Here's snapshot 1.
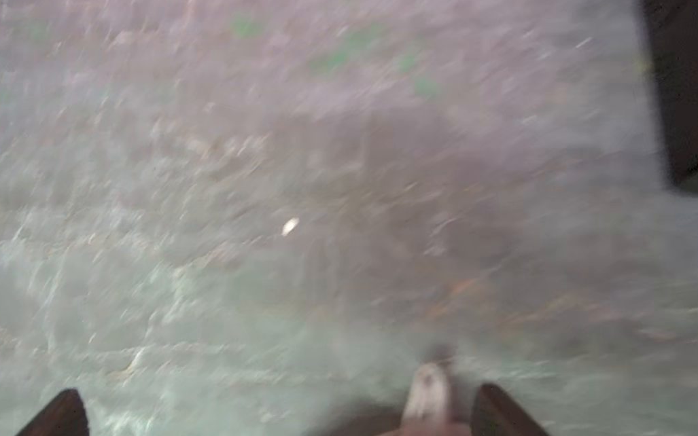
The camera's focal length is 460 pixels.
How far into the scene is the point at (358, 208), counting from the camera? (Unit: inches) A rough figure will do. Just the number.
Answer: 11
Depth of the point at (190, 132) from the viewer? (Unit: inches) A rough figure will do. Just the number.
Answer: 11
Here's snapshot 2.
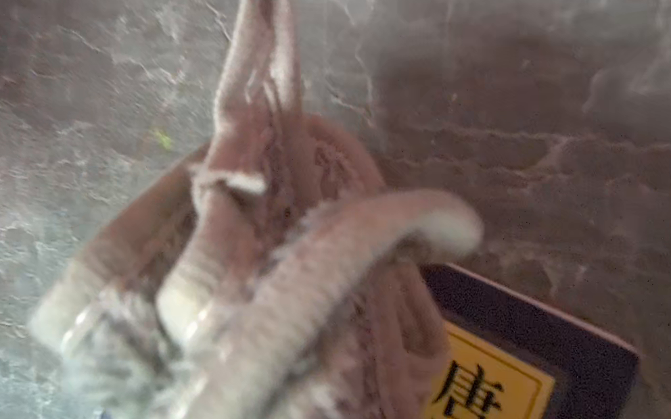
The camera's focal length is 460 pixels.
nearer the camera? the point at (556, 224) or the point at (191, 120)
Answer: point at (556, 224)
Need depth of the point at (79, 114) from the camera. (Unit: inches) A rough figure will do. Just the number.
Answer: 7
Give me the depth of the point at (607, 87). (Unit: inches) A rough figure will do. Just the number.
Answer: 5
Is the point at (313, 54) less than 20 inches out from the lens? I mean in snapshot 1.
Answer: yes
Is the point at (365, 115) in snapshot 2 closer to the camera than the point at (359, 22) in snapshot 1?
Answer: yes
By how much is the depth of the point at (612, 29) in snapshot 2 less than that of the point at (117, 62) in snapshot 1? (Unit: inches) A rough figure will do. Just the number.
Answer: 7
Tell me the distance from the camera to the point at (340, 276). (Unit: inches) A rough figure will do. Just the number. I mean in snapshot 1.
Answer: 10
